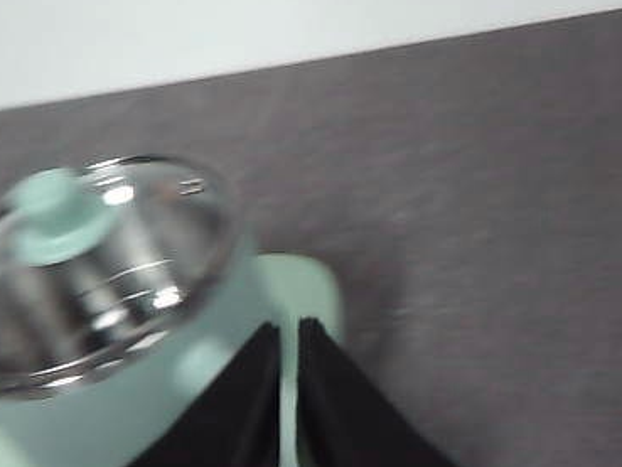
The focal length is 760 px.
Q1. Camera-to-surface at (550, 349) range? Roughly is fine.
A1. Roughly 0.43m.

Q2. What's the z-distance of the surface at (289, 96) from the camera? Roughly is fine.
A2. Roughly 0.74m.

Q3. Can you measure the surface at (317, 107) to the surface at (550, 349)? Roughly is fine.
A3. Roughly 0.36m.

